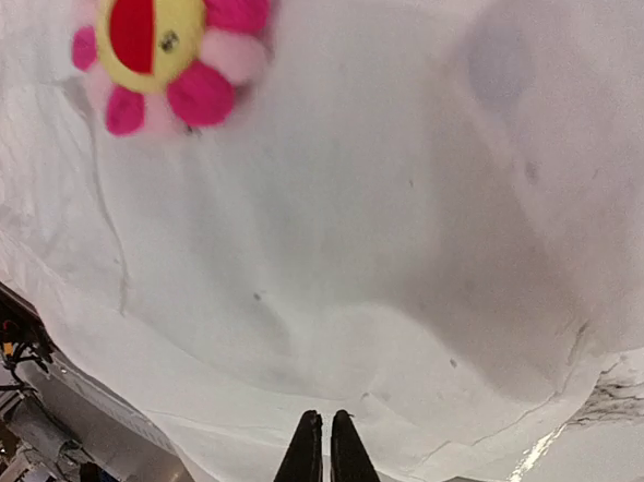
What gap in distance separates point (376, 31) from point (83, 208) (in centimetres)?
15.5

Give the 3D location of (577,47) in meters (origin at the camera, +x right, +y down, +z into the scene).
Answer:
(0.060, -0.045, 0.065)

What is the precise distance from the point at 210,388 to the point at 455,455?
120 millimetres

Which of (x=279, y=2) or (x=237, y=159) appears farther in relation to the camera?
(x=237, y=159)

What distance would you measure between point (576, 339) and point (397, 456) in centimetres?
9.2

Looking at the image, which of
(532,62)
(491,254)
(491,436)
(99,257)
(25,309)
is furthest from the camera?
(25,309)

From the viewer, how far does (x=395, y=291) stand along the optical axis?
0.110 m

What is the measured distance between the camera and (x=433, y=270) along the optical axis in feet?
0.335

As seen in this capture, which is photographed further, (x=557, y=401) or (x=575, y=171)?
(x=557, y=401)

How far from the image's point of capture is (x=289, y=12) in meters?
0.082

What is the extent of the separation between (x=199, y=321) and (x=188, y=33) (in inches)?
4.37

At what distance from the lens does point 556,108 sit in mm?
73

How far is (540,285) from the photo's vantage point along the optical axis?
0.300ft

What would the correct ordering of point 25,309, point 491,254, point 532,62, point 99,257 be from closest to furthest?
point 532,62 → point 491,254 → point 99,257 → point 25,309

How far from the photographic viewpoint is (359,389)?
0.426 feet

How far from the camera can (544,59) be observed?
6.9 cm

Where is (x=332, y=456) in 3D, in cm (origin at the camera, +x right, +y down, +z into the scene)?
(0.2, 4.6, 7.0)

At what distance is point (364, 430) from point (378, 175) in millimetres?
105

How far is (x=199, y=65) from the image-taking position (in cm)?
9.2

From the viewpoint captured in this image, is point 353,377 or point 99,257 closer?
point 353,377

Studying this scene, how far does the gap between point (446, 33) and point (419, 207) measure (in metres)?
0.045

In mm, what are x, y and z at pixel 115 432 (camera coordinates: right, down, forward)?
(-271, 253, 393)

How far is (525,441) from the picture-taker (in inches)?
4.62
